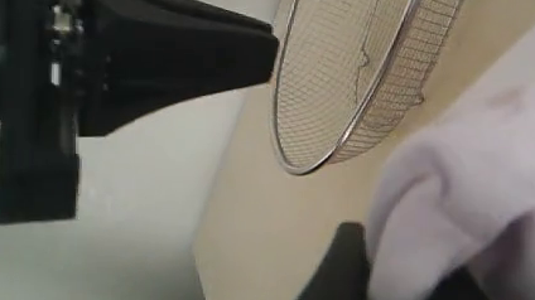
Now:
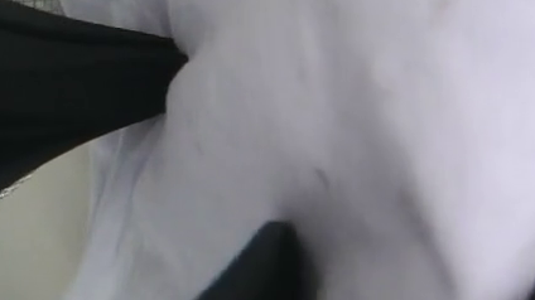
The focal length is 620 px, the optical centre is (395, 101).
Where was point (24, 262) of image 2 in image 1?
[284, 216]
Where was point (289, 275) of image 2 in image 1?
on the gripper
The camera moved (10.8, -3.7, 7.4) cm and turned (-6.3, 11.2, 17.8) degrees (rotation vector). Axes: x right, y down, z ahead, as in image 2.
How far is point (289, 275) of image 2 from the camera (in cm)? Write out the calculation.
In image 1: it moves with the camera, so can't triangulate
Estimated depth ≈ 9.3 cm
